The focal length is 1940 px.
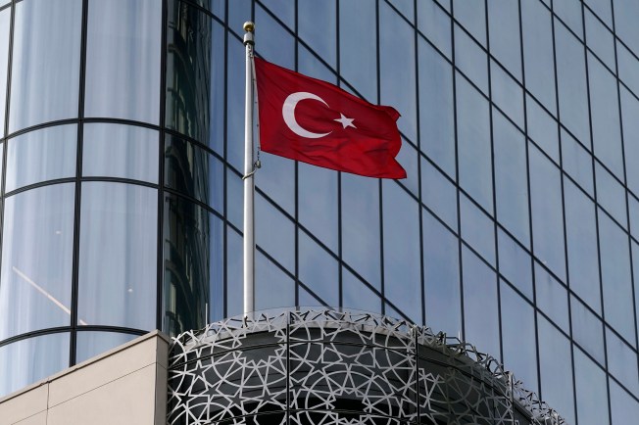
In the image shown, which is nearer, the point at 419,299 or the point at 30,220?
the point at 30,220

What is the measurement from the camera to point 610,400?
5403 cm

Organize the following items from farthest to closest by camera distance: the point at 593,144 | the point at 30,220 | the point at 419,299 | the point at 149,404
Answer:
the point at 593,144 → the point at 419,299 → the point at 30,220 → the point at 149,404

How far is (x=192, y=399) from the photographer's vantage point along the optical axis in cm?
3206

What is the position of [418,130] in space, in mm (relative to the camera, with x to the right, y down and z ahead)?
(2532, -2083, 49375)

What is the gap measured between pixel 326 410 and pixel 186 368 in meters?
2.57

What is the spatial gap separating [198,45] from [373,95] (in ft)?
24.2

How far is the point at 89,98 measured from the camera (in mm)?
40281

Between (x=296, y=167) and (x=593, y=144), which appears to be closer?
(x=296, y=167)

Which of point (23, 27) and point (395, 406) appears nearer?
point (395, 406)

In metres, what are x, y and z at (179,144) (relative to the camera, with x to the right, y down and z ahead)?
(-2.90, -1.42, 40.34)

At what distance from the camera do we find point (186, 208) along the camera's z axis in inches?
1564

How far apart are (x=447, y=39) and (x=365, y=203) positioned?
27.7ft

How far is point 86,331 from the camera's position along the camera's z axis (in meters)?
37.6

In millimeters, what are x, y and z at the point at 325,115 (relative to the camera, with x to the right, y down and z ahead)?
(118, -1806, 35938)

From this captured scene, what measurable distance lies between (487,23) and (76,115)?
59.3 ft

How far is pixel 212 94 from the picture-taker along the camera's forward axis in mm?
41781

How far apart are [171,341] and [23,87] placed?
1007cm

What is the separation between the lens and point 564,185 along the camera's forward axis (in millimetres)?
55750

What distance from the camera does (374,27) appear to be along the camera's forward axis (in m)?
49.1

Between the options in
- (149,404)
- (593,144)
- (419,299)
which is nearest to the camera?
(149,404)

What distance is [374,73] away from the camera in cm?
4850

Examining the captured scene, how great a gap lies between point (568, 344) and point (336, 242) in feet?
36.4
